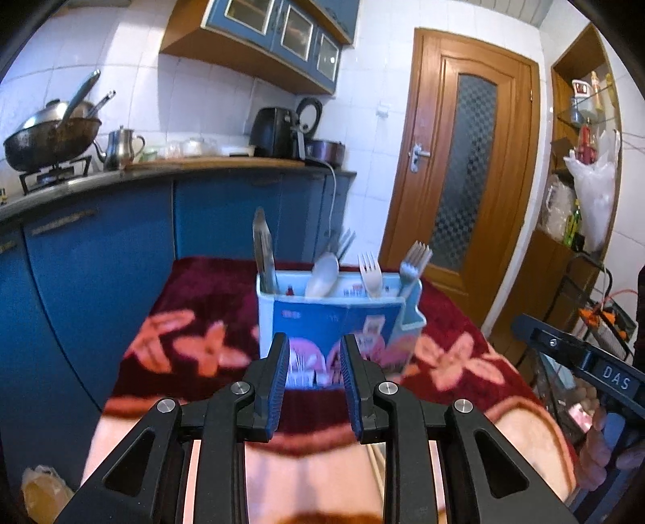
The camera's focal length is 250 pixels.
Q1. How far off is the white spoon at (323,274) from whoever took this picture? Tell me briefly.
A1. About 10.4 inches.

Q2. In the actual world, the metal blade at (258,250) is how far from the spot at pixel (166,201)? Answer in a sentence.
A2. I get 16.0 inches.

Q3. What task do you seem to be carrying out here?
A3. I seem to be handling or sorting cutlery at a utensil holder.

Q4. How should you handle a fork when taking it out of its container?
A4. Grip it gently but firmly and lift it straight up so it doesn't snag on the other cutlery.

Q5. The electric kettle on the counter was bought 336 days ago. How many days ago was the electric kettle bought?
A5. 336 days ago

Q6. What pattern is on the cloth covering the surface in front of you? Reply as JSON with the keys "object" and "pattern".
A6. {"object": "cloth", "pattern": "floral"}

